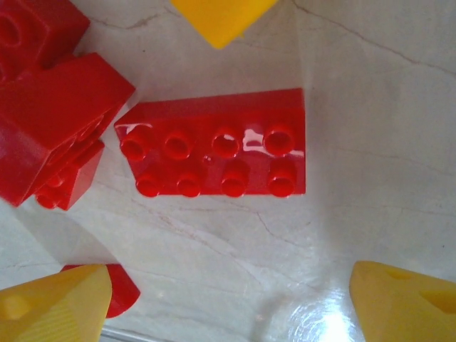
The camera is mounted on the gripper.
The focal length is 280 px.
the red eight-stud brick separation from fingertips	0.04 metres.
